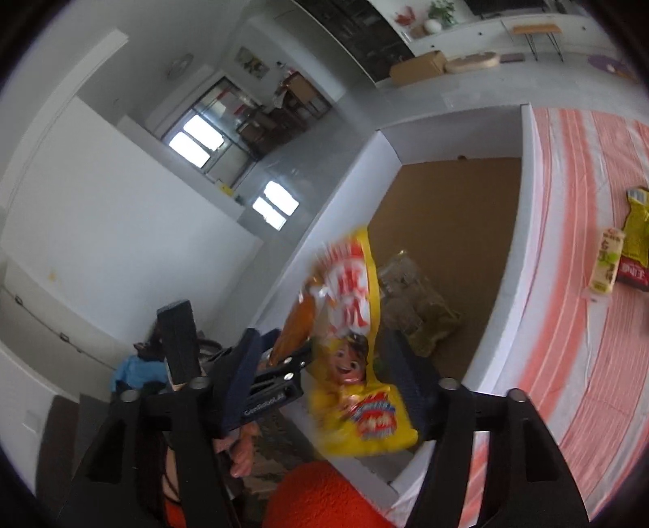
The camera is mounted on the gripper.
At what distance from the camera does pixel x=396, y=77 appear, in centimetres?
200.7 cm
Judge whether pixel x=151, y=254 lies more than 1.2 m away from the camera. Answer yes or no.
yes
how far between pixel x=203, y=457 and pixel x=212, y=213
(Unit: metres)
2.186 m
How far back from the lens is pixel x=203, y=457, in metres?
0.045 m
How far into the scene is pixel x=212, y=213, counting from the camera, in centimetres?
196.6 cm
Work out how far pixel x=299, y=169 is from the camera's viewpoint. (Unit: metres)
2.785 m
